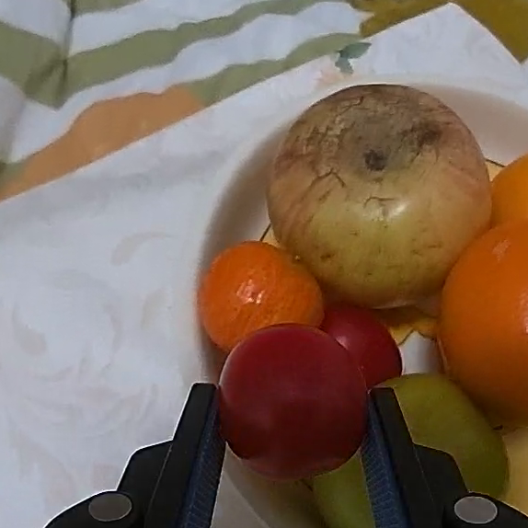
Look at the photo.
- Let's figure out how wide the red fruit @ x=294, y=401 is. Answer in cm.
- About 2.9 centimeters
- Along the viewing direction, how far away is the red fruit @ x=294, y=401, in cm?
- About 10.5 centimeters
